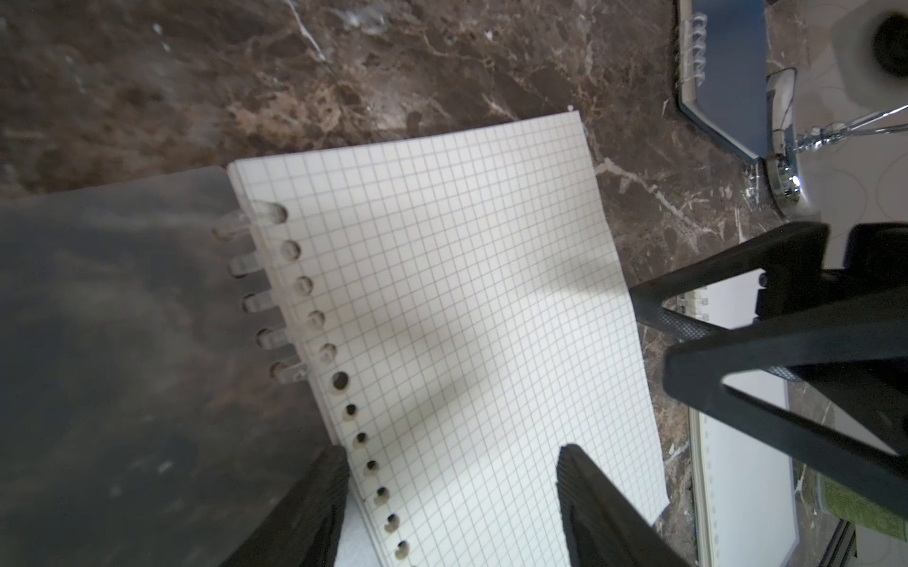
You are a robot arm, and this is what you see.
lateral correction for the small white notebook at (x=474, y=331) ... right: 9 mm
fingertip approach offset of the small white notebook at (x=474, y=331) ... 40 mm
